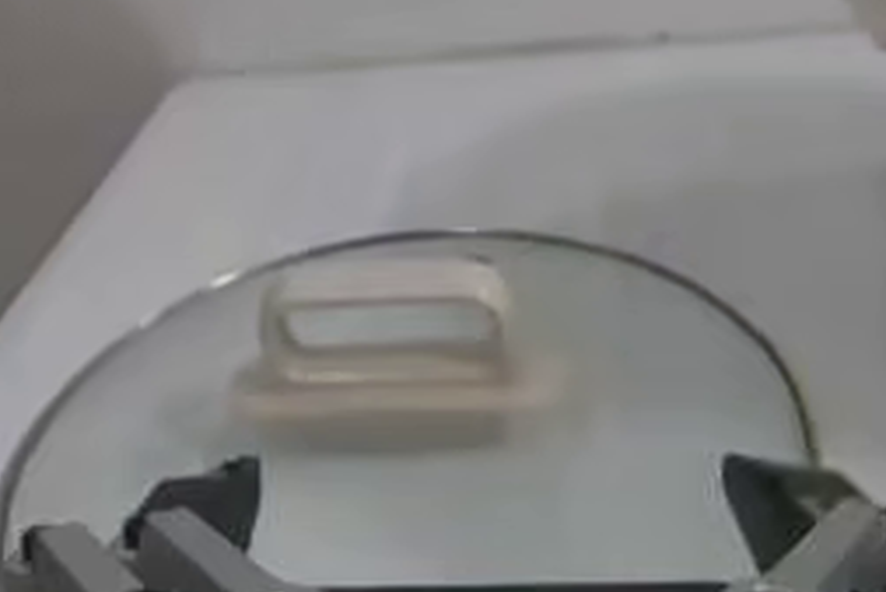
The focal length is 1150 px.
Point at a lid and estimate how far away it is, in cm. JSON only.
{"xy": [576, 499], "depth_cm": 38.0}
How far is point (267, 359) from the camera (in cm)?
40.3
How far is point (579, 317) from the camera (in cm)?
47.0
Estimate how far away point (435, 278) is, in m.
0.382
